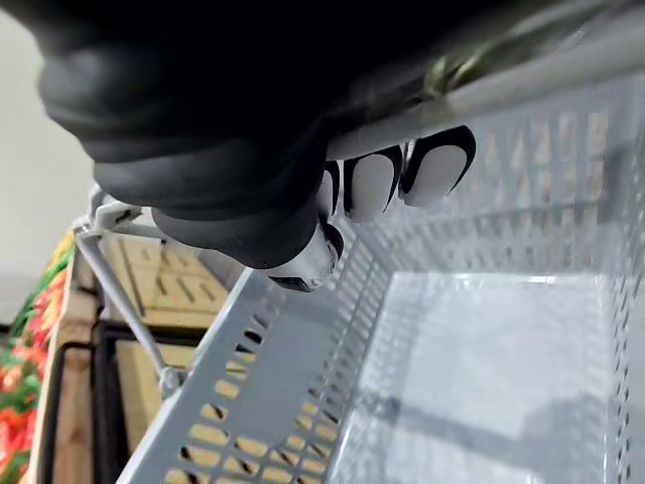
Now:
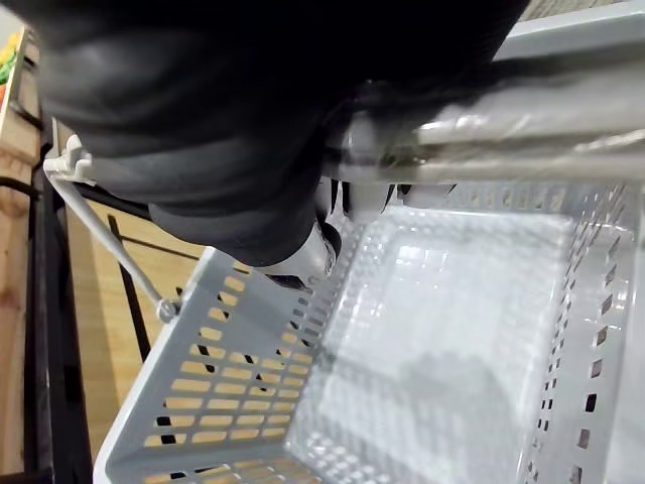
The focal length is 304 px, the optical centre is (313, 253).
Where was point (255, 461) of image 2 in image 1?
out of view
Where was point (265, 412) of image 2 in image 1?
out of view
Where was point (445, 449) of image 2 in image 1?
out of view
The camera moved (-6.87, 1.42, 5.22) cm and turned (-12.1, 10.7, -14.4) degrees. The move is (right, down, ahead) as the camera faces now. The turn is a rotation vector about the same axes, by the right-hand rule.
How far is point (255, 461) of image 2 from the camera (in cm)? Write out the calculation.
In image 1: out of view, so can't triangulate
Depth ≈ 29.6 cm
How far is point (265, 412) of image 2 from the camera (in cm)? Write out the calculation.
In image 1: out of view, so can't triangulate
Depth ≈ 32.0 cm
